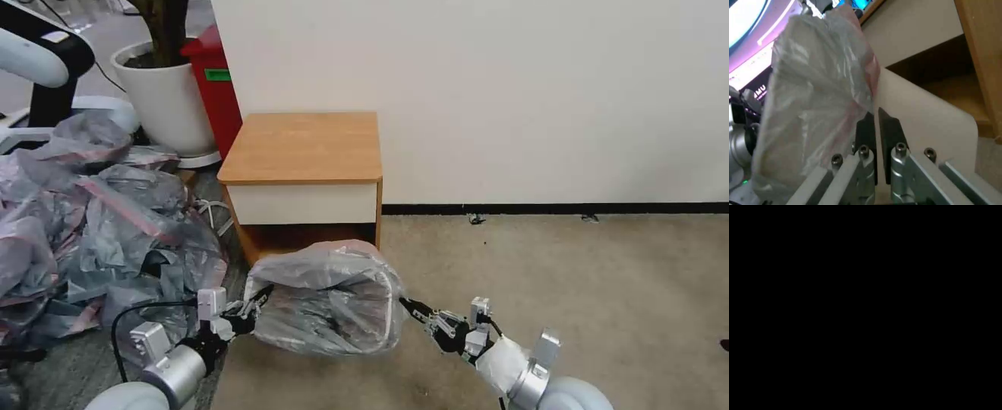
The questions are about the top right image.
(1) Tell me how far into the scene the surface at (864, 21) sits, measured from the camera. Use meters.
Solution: Approximately 0.484 m.
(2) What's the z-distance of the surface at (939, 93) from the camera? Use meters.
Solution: Approximately 0.582 m.
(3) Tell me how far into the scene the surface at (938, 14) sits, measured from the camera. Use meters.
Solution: Approximately 0.346 m.
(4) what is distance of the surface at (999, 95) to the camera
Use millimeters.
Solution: Approximately 416 mm.
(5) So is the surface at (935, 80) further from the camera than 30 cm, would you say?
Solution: Yes.
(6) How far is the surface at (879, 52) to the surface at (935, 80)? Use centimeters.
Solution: Approximately 30.7 cm.
